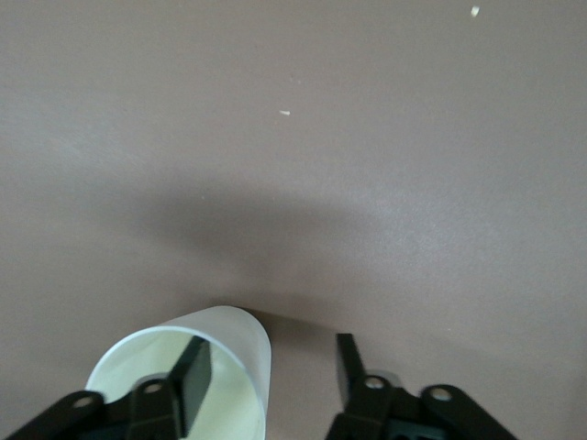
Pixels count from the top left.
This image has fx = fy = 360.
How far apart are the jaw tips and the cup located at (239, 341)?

1.6 centimetres

